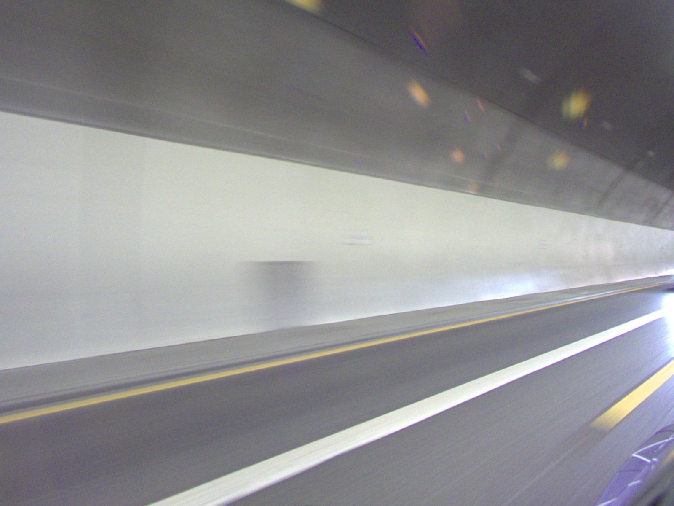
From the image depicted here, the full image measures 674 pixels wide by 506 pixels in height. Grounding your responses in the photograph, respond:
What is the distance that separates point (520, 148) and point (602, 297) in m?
5.74

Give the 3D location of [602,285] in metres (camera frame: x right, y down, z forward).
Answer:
(11.22, 1.30, 18.57)

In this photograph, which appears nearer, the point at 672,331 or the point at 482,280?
the point at 672,331

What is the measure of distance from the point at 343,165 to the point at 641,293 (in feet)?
43.8

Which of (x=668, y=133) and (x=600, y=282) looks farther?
(x=600, y=282)

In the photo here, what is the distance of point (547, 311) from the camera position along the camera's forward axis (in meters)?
10.8

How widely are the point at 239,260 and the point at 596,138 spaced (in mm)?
13341

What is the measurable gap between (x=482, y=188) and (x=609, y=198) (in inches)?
422

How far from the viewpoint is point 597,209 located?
1912cm

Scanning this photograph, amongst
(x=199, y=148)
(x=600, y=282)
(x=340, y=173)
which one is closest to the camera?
(x=199, y=148)

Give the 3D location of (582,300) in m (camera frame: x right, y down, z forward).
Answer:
(7.37, 1.39, 13.19)

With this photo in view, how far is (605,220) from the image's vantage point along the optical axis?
20.3m

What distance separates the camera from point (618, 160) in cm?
1721

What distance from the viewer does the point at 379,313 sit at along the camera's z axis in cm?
946

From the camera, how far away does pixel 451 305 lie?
36.4 feet

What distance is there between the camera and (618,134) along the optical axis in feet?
51.0

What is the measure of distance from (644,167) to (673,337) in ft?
49.1

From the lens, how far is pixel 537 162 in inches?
535

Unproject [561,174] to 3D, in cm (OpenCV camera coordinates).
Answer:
(777, -264, 1509)

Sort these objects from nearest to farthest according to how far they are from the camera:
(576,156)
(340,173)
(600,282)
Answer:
(340,173) < (576,156) < (600,282)

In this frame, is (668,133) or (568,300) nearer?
(568,300)

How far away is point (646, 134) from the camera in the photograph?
655 inches

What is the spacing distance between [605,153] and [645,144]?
2.96 m
